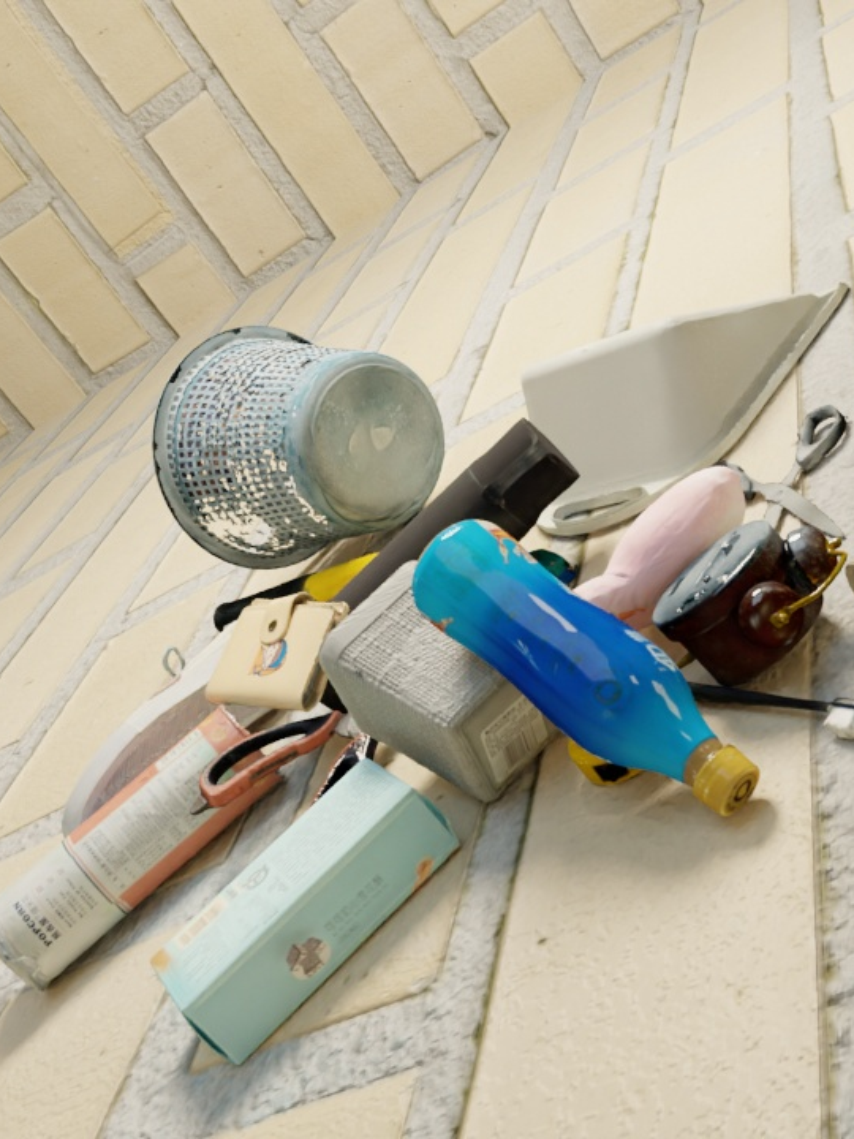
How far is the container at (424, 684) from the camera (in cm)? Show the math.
Edge pixels: (354, 609), (506, 789)
Physical size across the line of sight ≈ 13.9 cm
Apparent size = √((506 − 354)² + (789 − 609)²) = 236 px
Focal length ≈ 1450 px
Depth = focal length × physical size ÷ apparent size = 1450 × 13.9 ÷ 236 = 85.4 cm
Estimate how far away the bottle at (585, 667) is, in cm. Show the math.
Edge pixels: (428, 547), (747, 800)
Physical size across the line of sight ≈ 21.0 cm
Apparent size = √((747 − 428)² + (800 − 547)²) = 407 px
Depth = focal length × physical size ÷ apparent size = 1450 × 21.0 ÷ 407 = 74.8 cm
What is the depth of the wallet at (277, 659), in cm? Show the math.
Edge pixels: (207, 698), (346, 607)
Physical size across the line of sight ≈ 11.7 cm
Apparent size = √((346 − 207)² + (698 − 607)²) = 166 px
Depth = focal length × physical size ÷ apparent size = 1450 × 11.7 ÷ 166 = 102.2 cm
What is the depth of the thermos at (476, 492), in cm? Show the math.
Edge pixels: (345, 612), (542, 432)
Physical size across the line of sight ≈ 18.8 cm
Apparent size = √((542 − 345)² + (612 − 432)²) = 267 px
Depth = focal length × physical size ÷ apparent size = 1450 × 18.8 ÷ 267 = 102.1 cm
